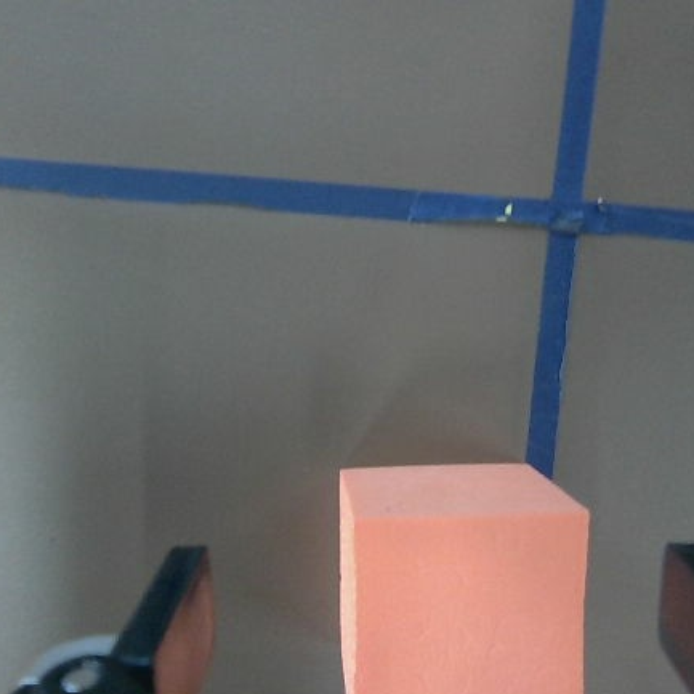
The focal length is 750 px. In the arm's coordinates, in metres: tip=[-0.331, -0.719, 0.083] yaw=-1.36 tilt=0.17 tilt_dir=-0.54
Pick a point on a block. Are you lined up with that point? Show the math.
Block: pixel (465, 556)
Where the gripper would land: (418, 531)
Offset right in the picture ≈ 0.011 m
Offset up in the picture ≈ -0.006 m
Picture right, in the arm's axes = (cos(yaw), sin(yaw)) = (cos(-1.36), sin(-1.36)) = (0.209, -0.978)
Picture up, in the arm's axes = (-sin(yaw), cos(yaw)) = (0.978, 0.209)
Move = offset right × picture right + offset up × picture up = 0.011 × (0.209, -0.978) + (-0.006) × (0.978, 0.209) = (-0.004, -0.012) m
Target = tip + move = (-0.331, -0.719) + (-0.004, -0.012) = (-0.335, -0.731) m
Length of the move = √((-0.004)² + (-0.012)²) = 0.013 m
Lined up (within 0.02 m)? 0.013 < 0.02, so yes
